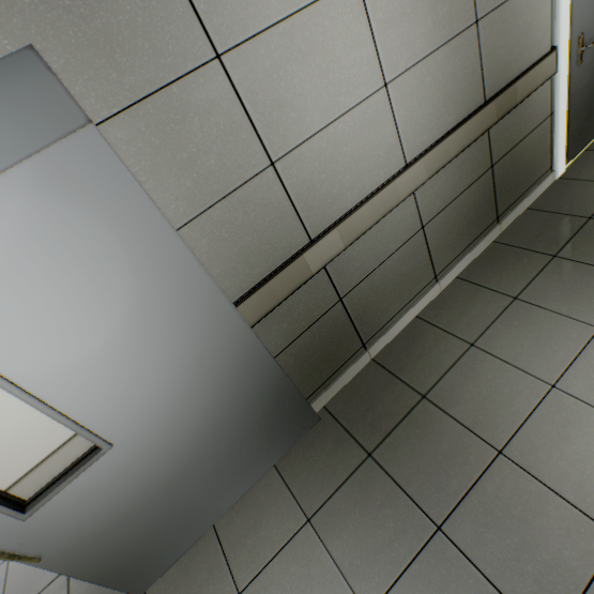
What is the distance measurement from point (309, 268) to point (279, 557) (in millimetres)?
1599

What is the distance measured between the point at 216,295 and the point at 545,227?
2737 mm

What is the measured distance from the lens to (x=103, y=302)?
55.6 inches

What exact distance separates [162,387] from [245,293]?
2.01ft

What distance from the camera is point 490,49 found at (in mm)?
2129

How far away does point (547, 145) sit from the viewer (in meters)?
2.87

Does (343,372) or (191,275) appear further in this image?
(343,372)

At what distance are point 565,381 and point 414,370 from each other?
2.73 feet

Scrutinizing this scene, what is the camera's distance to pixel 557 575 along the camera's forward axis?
1.46m

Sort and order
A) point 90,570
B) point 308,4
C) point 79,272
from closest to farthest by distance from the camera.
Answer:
point 79,272
point 308,4
point 90,570

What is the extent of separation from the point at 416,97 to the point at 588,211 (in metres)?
1.86

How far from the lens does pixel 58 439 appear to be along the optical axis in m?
1.62

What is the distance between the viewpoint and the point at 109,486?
1750 millimetres

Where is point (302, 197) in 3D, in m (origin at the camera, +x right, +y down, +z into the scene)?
(0.03, -0.54, 1.81)

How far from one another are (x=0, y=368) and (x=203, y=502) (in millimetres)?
1374

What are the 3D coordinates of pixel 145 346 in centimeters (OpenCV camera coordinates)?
(-69, 22, 157)

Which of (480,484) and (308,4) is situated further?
(480,484)

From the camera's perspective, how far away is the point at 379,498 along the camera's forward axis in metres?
1.94

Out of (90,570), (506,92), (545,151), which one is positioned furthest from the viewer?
(545,151)

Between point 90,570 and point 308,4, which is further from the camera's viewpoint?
point 90,570

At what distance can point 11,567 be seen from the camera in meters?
2.70

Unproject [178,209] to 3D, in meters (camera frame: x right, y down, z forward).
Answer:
(-0.53, -0.39, 1.51)

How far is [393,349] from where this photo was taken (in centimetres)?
258
